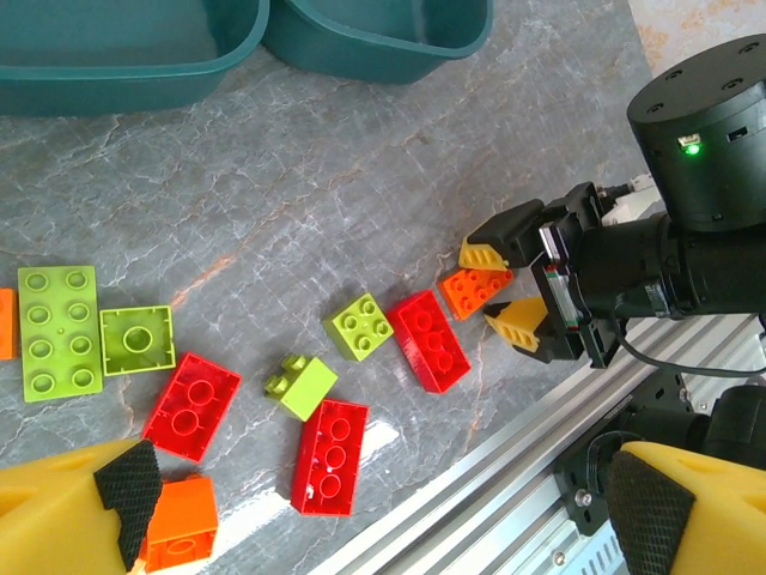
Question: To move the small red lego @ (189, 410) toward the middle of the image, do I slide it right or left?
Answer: right

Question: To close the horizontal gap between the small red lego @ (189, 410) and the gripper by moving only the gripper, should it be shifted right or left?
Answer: left

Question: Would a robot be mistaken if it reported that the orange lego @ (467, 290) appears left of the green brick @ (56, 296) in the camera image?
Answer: yes

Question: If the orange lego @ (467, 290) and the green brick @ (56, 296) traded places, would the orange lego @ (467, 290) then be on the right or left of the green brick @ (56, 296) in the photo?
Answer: left

